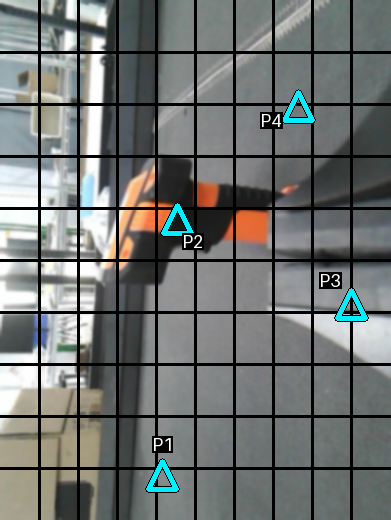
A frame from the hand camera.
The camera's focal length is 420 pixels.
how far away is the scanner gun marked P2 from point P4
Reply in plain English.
Straight-line distance, point P4 to the scanner gun marked P2: 19.6 cm.

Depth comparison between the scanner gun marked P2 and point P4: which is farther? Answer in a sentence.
Ranking the scanner gun marked P2 and point P4 by depth, the farther comes out as point P4.

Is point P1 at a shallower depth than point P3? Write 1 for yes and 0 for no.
0

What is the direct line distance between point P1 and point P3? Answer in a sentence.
The real-world distance between point P1 and point P3 is approximately 79.0 cm.

